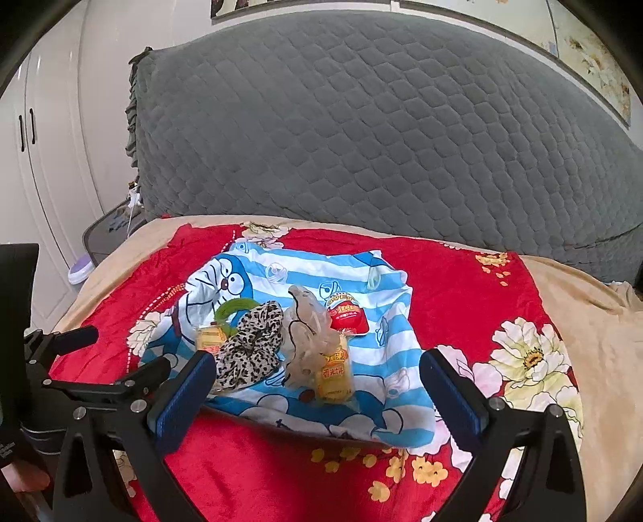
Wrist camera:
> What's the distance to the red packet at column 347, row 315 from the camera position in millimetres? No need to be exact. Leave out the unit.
291
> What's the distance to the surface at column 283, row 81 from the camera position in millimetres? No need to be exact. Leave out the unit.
421
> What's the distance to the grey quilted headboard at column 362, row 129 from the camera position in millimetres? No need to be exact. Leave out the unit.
457
